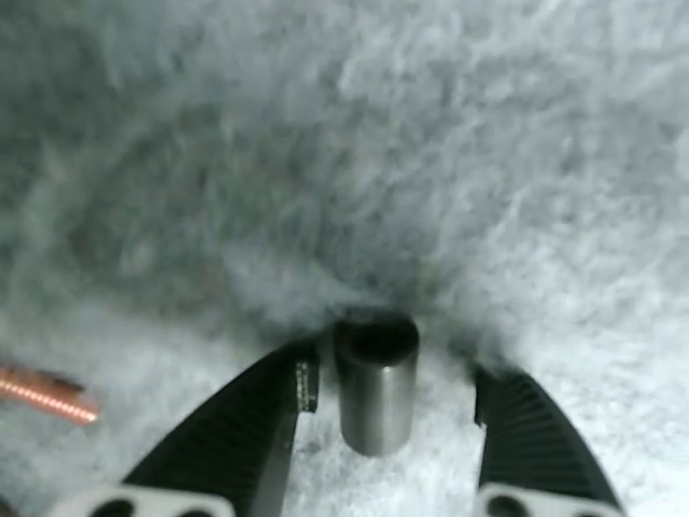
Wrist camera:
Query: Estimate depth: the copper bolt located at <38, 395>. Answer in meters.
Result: 0.124 meters
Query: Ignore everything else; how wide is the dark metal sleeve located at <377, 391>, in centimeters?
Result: 1.7 centimeters
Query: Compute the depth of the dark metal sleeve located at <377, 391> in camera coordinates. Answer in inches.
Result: 4.3 inches
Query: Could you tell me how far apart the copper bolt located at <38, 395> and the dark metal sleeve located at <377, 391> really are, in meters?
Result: 0.087 meters
